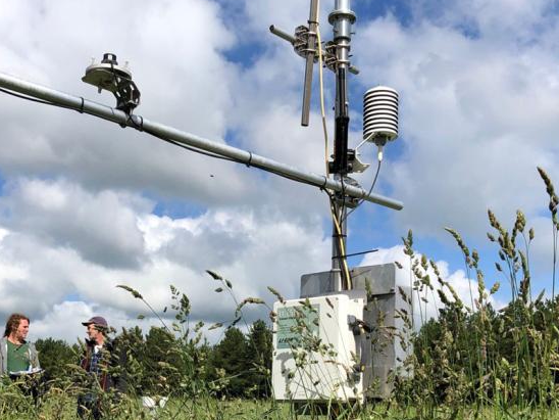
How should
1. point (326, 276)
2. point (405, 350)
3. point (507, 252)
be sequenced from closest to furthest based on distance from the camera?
point (507, 252) → point (405, 350) → point (326, 276)

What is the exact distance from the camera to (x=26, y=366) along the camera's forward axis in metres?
7.31

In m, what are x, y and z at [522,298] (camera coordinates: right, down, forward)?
(0.78, 0.28, 2.25)

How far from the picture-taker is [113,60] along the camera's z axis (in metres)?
5.85

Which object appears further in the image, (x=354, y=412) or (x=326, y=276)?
(x=326, y=276)

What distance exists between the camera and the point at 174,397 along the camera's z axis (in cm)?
270

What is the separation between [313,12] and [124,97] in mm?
2371

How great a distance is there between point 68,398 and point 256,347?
79cm

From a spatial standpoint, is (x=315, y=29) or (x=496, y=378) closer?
(x=496, y=378)

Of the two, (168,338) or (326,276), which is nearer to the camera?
(168,338)

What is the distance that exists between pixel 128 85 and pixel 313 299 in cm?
243

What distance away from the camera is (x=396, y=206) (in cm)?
823

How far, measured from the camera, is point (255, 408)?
2.97 m

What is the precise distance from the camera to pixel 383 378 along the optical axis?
4.59 metres

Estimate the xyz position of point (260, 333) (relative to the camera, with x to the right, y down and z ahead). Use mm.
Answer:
(-93, 604, 3378)

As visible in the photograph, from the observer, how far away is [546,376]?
2315 millimetres

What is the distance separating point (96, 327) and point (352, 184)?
5171mm

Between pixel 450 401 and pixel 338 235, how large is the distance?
4464 millimetres

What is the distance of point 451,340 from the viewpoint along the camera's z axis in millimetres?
2255

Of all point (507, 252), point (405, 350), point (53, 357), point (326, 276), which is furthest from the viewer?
point (53, 357)

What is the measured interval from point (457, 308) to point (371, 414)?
579mm

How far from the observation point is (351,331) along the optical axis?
5761 millimetres

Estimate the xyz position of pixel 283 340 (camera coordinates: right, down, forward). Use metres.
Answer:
(0.03, 1.11, 5.87)
